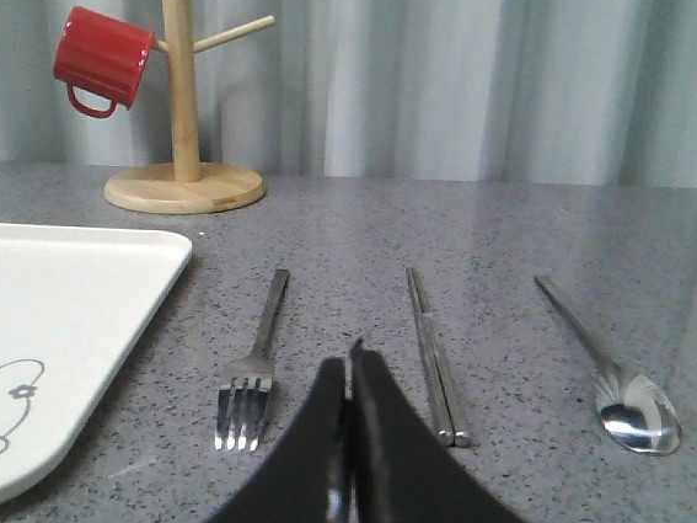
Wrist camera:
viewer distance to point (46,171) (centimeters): 63.2
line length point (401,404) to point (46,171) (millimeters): 639
